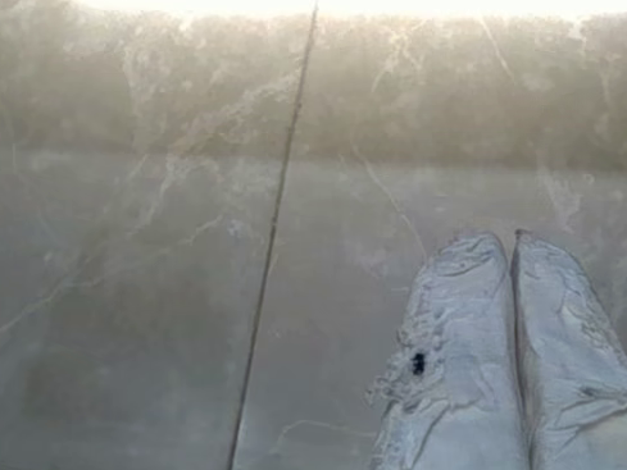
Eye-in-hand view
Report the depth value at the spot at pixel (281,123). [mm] About 869 mm
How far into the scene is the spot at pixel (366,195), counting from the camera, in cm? About 81.2 cm
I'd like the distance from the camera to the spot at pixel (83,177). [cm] About 89.4 cm
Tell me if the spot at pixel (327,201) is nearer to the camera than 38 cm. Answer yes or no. No
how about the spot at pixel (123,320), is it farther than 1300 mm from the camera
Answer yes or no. No
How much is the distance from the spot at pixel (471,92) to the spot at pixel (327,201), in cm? About 18.3 cm
